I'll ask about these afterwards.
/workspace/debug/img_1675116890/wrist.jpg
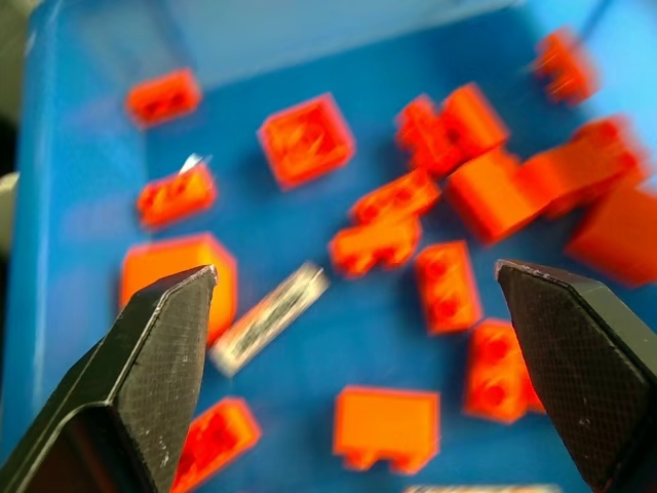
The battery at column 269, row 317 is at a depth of 159 mm.
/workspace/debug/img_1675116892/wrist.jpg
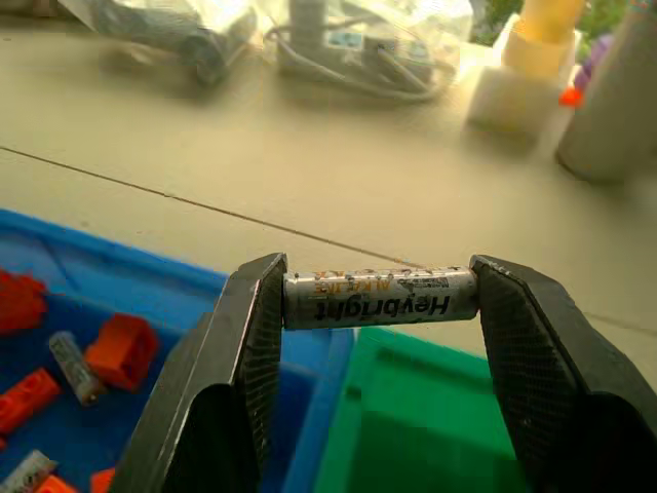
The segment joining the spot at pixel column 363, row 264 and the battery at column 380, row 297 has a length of 186 mm.
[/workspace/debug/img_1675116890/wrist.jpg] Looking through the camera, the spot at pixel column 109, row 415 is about 55 mm away.
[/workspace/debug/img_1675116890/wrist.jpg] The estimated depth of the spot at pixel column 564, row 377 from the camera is 74 mm.
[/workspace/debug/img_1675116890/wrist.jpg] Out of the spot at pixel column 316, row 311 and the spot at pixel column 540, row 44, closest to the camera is the spot at pixel column 316, row 311.
